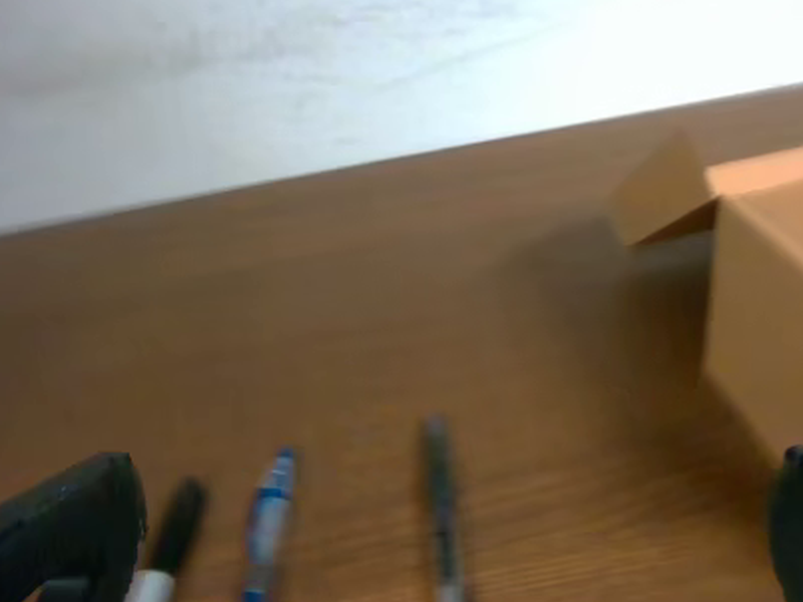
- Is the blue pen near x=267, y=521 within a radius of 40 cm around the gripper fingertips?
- yes
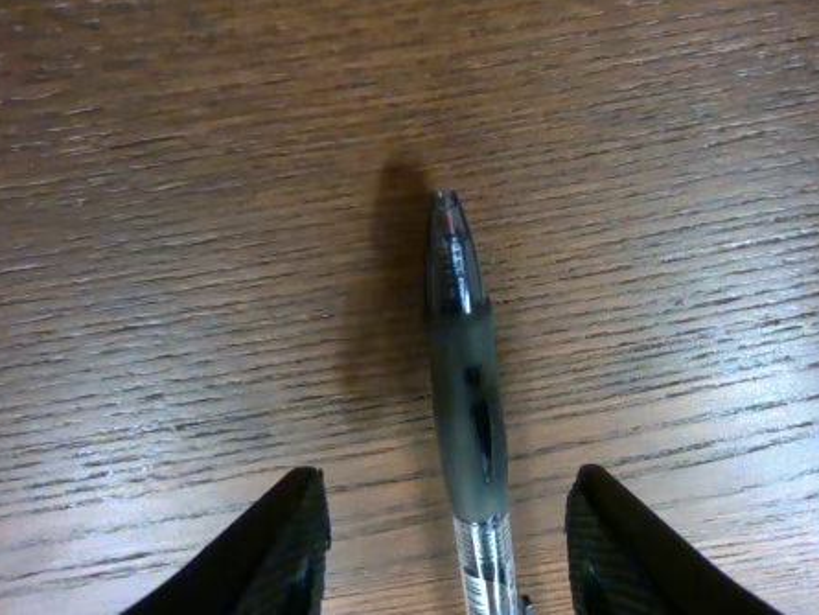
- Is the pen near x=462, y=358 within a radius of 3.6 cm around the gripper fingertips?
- yes
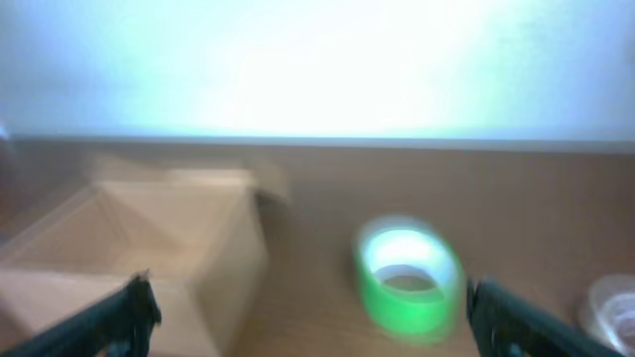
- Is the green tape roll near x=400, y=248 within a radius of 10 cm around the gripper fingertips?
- no
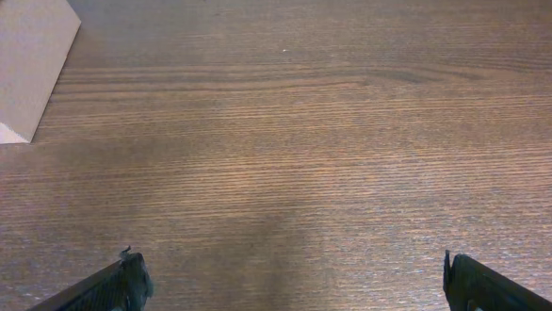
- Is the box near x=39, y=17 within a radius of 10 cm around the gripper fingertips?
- no
